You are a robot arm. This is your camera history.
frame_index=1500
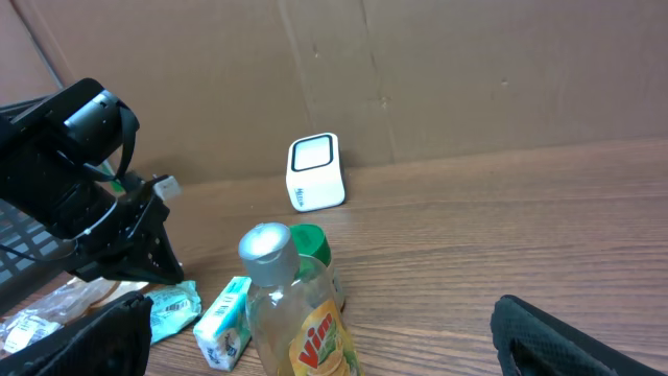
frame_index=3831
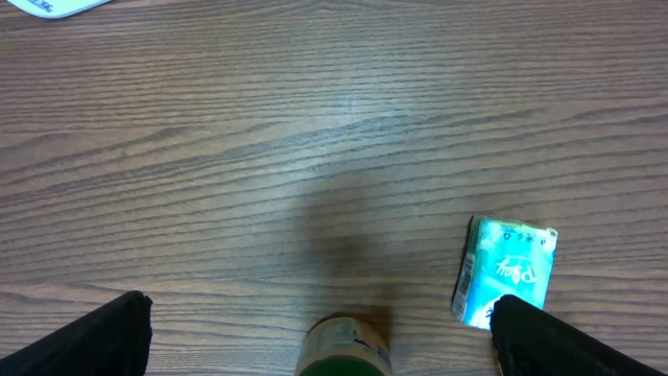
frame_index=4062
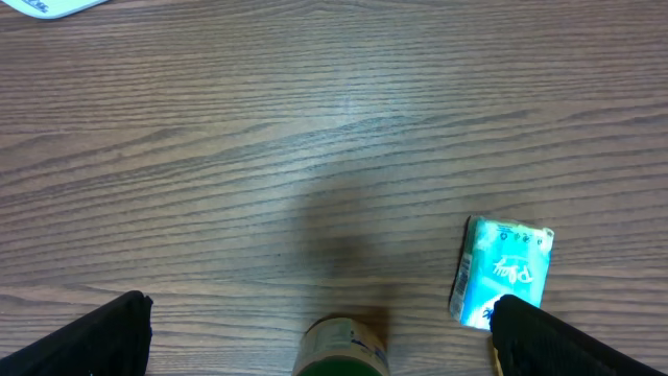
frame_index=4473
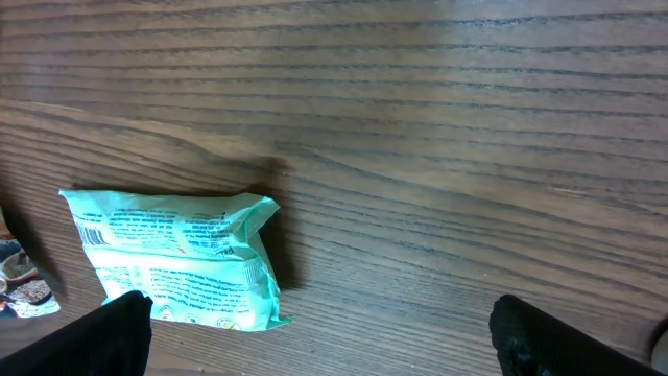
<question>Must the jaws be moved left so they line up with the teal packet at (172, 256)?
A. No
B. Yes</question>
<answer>B</answer>
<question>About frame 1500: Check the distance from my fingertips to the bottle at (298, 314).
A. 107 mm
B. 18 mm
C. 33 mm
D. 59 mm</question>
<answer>A</answer>
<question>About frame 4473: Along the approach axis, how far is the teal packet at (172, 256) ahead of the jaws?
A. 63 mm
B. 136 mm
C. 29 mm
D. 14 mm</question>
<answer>A</answer>
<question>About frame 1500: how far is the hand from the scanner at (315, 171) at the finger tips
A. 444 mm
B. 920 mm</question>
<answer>A</answer>
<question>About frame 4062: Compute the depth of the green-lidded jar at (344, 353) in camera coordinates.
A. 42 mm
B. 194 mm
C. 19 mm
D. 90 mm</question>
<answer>B</answer>
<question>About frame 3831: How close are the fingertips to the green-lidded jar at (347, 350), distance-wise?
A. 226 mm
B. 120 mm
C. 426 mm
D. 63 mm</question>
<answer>B</answer>
